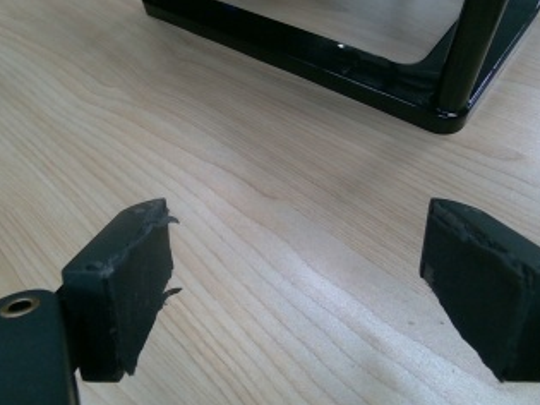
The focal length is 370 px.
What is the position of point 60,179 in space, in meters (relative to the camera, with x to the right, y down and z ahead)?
(-0.129, -0.014, 0.227)

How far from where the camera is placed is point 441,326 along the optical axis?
0.507 feet

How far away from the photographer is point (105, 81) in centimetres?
27.1

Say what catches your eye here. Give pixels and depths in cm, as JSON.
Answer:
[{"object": "wooden table", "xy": [78, 126], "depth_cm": 25.0}]

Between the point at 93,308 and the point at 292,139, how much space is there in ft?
0.55

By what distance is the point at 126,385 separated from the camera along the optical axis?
15.9 cm

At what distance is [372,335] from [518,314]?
0.10 meters

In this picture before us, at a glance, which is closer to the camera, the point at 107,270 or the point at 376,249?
the point at 107,270

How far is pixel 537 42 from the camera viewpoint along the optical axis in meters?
0.23

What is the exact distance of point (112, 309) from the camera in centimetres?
6.6

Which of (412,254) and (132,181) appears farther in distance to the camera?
(132,181)

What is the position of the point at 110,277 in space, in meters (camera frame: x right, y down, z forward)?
(-0.028, 0.013, 0.065)

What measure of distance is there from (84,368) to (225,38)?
24.8 cm

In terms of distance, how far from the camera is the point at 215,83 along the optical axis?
254 millimetres

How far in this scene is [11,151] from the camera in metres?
0.25

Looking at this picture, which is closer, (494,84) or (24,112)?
(494,84)

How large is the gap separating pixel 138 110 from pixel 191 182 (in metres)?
0.08

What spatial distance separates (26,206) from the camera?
8.64 inches
